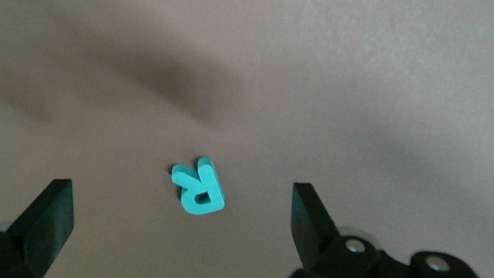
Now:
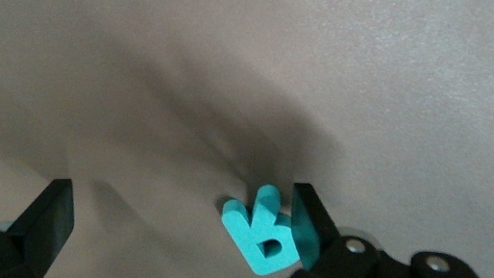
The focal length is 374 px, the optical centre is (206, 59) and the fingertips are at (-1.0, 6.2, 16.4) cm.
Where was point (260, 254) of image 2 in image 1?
[194, 201]
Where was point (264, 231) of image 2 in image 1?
[199, 186]
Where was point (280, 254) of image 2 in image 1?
[210, 202]
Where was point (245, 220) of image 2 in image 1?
[187, 178]
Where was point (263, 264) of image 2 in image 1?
[196, 207]
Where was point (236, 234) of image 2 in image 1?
[180, 188]
